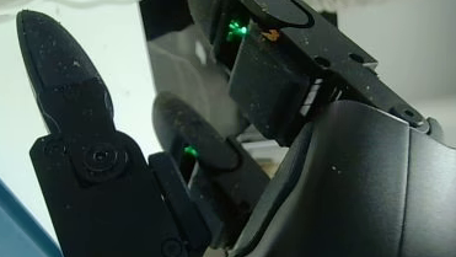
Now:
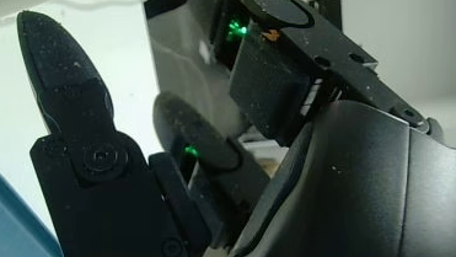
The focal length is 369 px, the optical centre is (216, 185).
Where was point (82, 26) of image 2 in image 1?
[78, 24]
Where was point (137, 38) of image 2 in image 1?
[133, 38]
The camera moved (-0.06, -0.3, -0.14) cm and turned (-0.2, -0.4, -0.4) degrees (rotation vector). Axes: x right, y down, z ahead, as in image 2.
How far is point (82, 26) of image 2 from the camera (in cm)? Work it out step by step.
In image 1: (78, 24)
Lens distortion: small
With the camera's turn undone = (78, 24) rotated by (0.2, 0.4, 0.4) degrees = (82, 22)
Parallax in y = 22 - 26 = -4 px, too small to triangulate
Depth ≈ 39.1 cm
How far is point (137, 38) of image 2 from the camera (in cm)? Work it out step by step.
In image 1: (133, 38)
Lens distortion: small
With the camera's turn undone = (133, 38) rotated by (0.2, 0.4, 0.4) degrees = (137, 36)
Parallax in y = 36 - 38 = -2 px, too small to triangulate
Depth ≈ 52.0 cm
